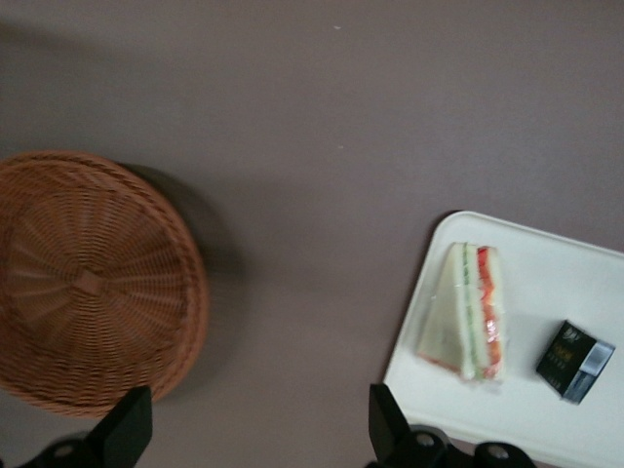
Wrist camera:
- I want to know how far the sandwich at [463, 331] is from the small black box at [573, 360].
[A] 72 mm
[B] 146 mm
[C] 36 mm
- [B] 146 mm
